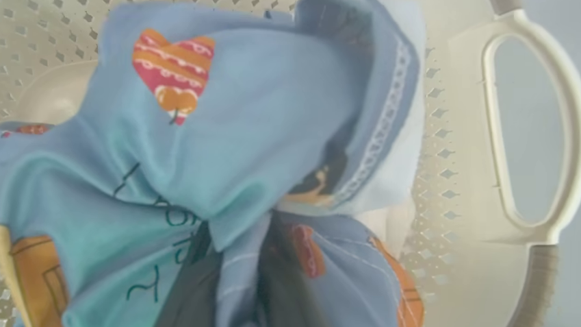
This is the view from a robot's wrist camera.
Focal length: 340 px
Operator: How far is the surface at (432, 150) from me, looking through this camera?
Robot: ~197 mm
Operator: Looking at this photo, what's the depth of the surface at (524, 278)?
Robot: ~159 mm
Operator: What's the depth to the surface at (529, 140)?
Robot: ~395 mm
